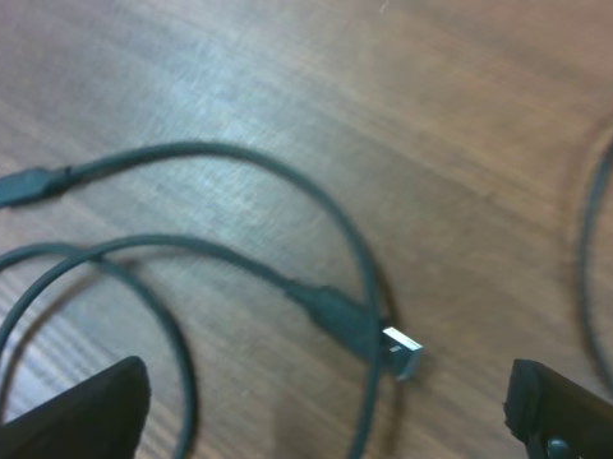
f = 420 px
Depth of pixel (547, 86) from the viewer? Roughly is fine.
About 14 centimetres.

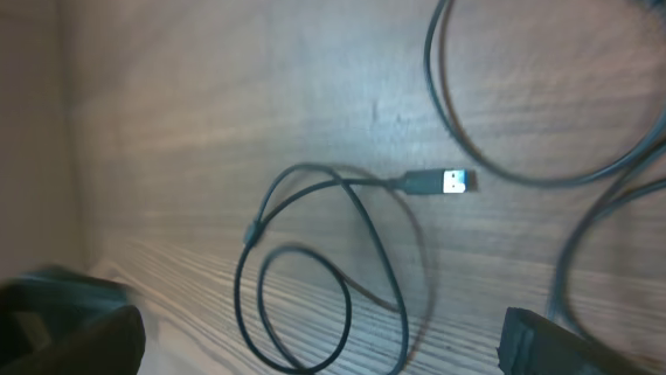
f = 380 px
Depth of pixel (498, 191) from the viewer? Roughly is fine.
About 20 centimetres.

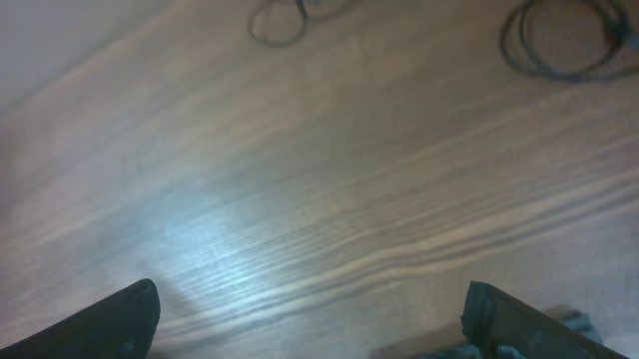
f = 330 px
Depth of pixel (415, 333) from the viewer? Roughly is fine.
About 38 centimetres.

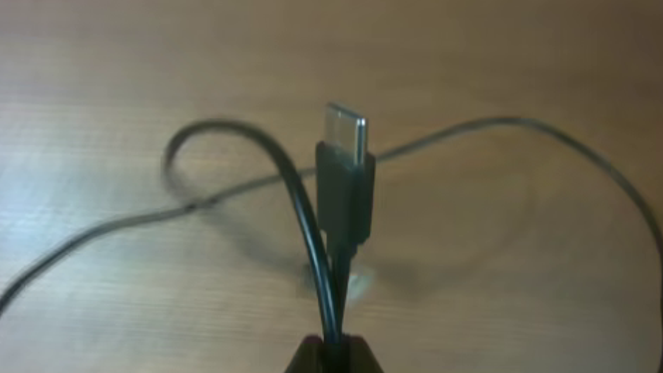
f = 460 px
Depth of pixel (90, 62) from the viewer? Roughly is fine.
About 28 centimetres.

